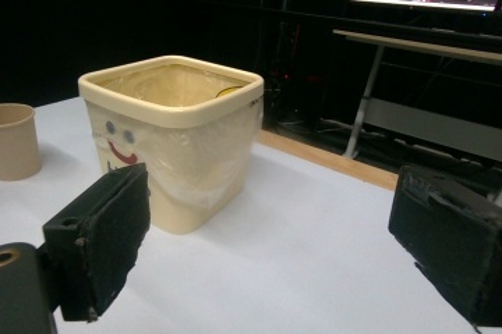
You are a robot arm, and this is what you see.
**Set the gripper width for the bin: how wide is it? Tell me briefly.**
About 18.7 centimeters.

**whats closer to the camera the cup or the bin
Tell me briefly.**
The closer one is the bin.

